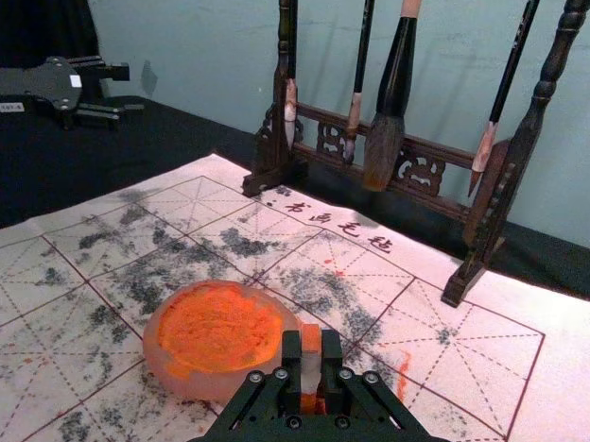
At which pixel can you see the block, and how far away, in mm? If something is missing from the image, reply "not visible".

column 311, row 370, 151 mm

Camera-to-point column 317, row 252 range?

345 mm

If I'm looking through this camera, how far away is point column 172, row 280?

313 mm

